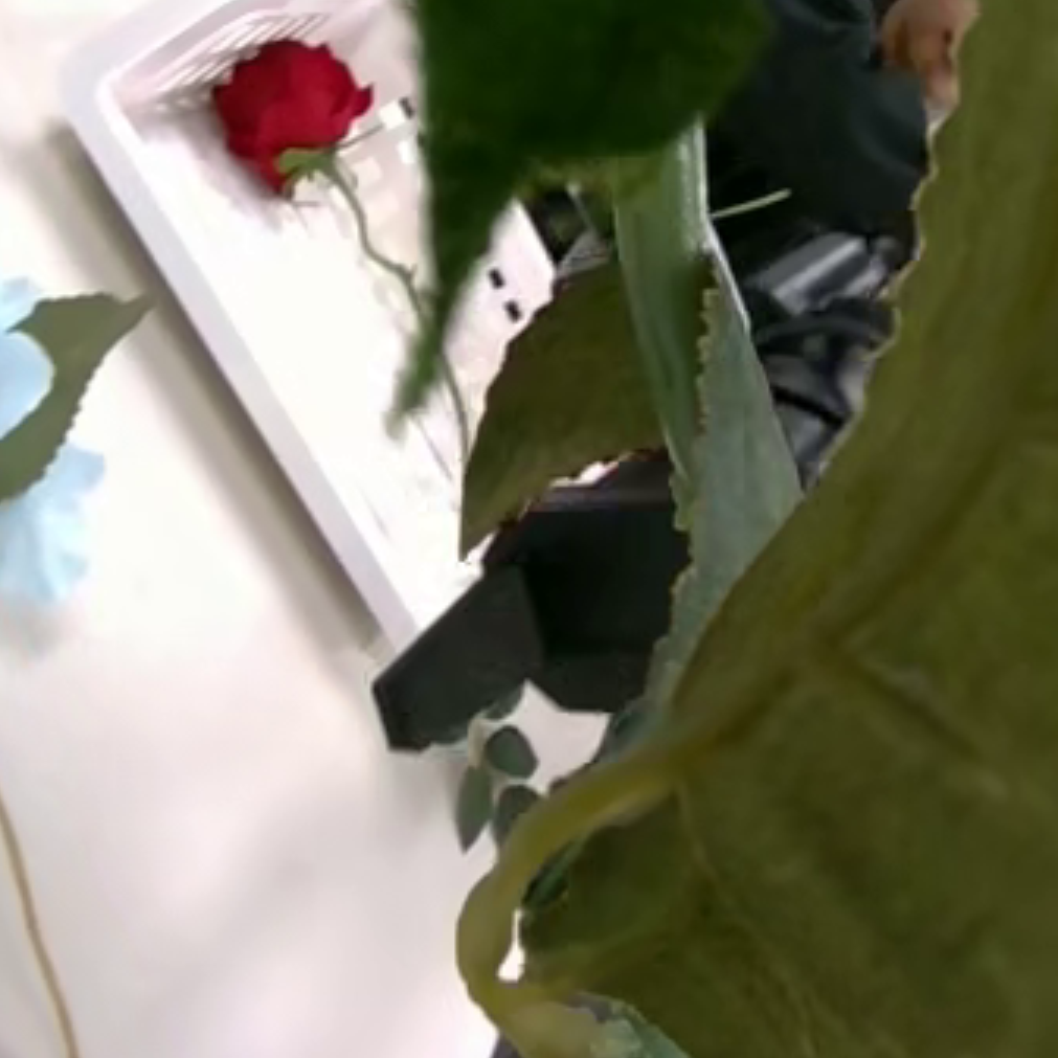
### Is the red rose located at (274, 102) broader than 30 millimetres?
yes

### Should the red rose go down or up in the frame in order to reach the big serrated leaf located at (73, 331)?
down

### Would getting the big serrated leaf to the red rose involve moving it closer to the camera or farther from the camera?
farther

